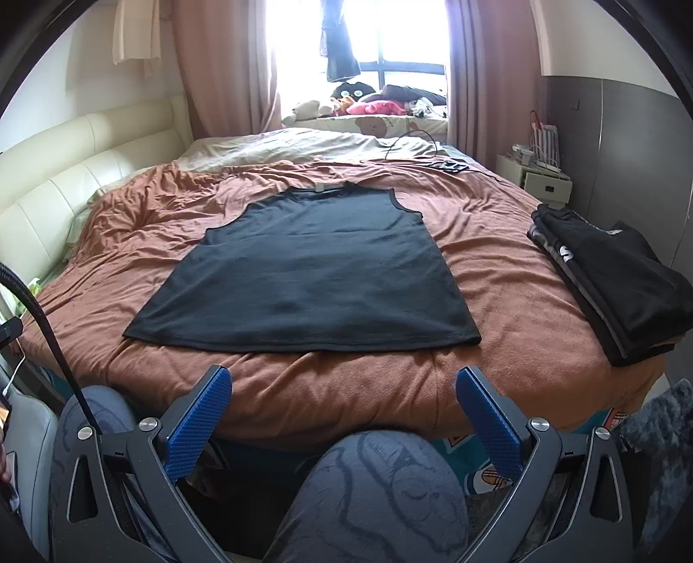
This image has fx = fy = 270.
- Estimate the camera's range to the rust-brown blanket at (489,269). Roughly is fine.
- 381 mm
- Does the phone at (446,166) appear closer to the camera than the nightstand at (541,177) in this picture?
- Yes
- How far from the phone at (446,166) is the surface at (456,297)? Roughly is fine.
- 687 mm
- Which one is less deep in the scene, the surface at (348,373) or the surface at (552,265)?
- The surface at (348,373)
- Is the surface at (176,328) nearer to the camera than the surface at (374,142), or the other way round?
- The surface at (176,328)
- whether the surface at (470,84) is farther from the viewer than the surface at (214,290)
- Yes
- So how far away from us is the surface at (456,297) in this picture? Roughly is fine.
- 329 mm
